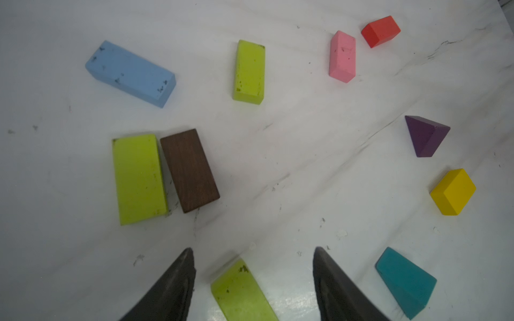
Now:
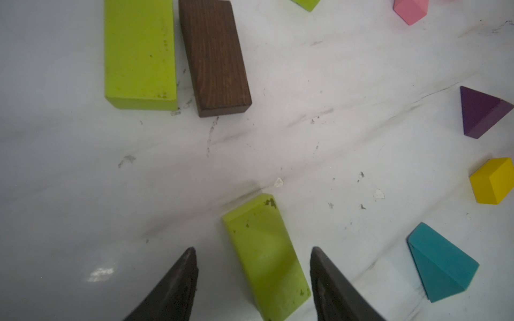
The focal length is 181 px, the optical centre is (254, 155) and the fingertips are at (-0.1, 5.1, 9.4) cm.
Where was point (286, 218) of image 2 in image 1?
[260, 276]
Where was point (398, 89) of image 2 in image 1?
[345, 138]
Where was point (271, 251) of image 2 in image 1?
[248, 307]
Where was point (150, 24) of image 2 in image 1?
[144, 166]
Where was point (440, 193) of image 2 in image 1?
[402, 216]
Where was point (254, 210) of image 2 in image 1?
[231, 277]
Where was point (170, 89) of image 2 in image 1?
[161, 206]
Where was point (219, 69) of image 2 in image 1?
[193, 180]
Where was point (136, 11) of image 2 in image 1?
[134, 161]
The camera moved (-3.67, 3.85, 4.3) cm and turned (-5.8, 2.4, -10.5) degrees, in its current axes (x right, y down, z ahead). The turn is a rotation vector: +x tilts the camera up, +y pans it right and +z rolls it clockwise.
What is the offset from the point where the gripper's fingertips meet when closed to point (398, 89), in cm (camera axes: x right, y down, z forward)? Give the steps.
Match in image 1: (345, 138)
Lens distortion: small
Corrected for the turn = (345, 138) rotated by (5.8, -2.4, 10.5) degrees = (340, 136)
Shift in x = 340 - 398 = -58 px
Pixels from centre = 340 - 254 = 86 px
Depth = (focal length * move right - pixels from centre * move ahead) / shift = (181 * (-3.67) - 86 * 4.3) / (-58) = (-664.27 - 369.8) / (-58) = -1034.07 / (-58) = 17.8 cm
Right of the camera ≈ 14.3 cm
Down from the camera ≈ -6.1 cm
From the fingertips = (right, down, depth) - fingertips = (14.3, -6.1, 17.8) - (-0.1, 5.1, 9.4) = (14.4, -11.2, 8.4) cm
Is that point where the fingertips would close? no
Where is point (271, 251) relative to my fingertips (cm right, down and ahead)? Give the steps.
Match in image 1: (248, 307)
Lens distortion: small
Corrected for the turn = (248, 307) rotated by (5.8, -2.4, 10.5) degrees = (217, 275)
Shift in x = 217 - 271 = -54 px
Pixels from centre = 217 - 254 = -37 px
Depth = (focal length * move right - pixels from centre * move ahead) / shift = (181 * (-3.67) - (-37) * 4.3) / (-54) = (-664.27 - (-159.1)) / (-54) = -505.17 / (-54) = 9.4 cm
Right of the camera ≈ 0.9 cm
Down from the camera ≈ 4.6 cm
From the fingertips = (right, down, depth) - fingertips = (0.9, 4.6, 9.4) - (-0.1, 5.1, 9.4) = (1.0, -0.5, 0.0) cm
Is that point where the fingertips would close? yes
